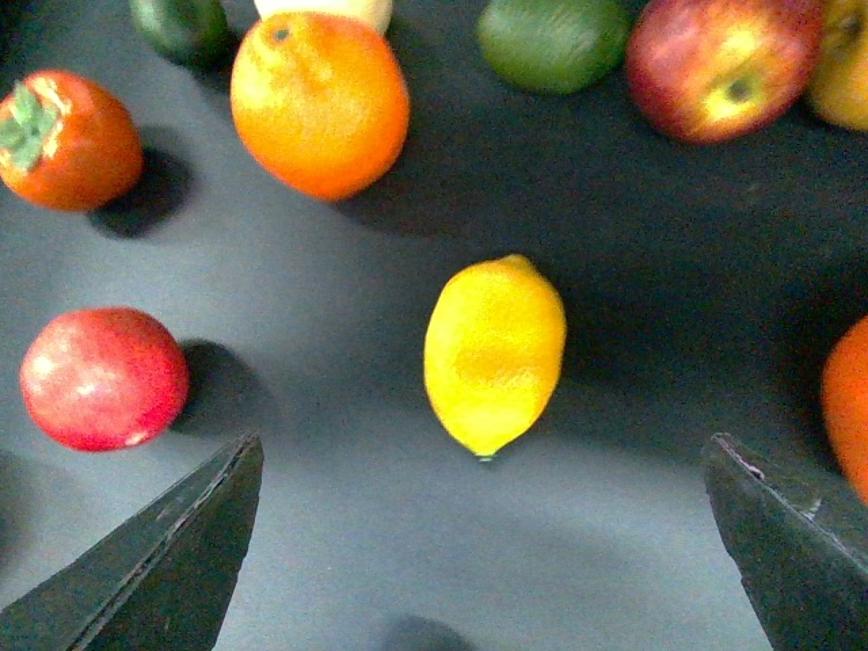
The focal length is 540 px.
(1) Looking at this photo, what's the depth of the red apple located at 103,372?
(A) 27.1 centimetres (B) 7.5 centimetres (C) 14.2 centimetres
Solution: A
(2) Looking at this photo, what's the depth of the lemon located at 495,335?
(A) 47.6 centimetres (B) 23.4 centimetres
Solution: B
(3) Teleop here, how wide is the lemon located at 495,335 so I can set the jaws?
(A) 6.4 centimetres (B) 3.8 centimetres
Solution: A
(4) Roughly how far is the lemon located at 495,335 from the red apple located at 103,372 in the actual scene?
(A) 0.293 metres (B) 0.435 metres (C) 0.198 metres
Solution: C
